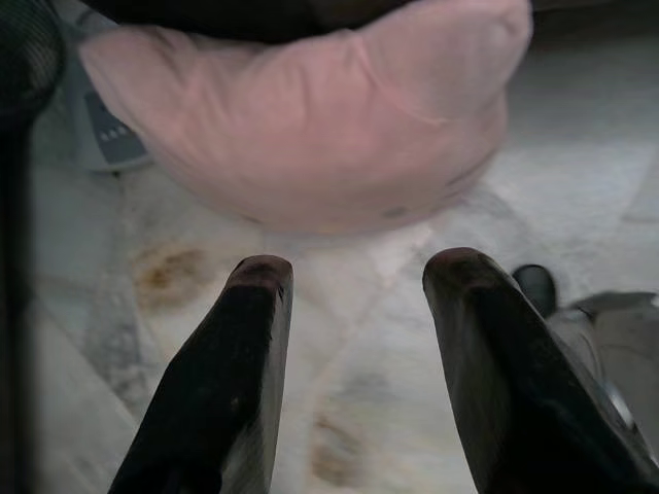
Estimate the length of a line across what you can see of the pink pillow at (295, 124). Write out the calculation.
Real size ≈ 36.1 cm
Edge pixels: (141, 138), (505, 106)
Size in the image = √((505 − 141)² + (138 − 106)²) = 365 px
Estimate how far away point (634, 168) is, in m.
0.57
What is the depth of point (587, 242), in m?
0.58
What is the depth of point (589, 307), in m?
0.35
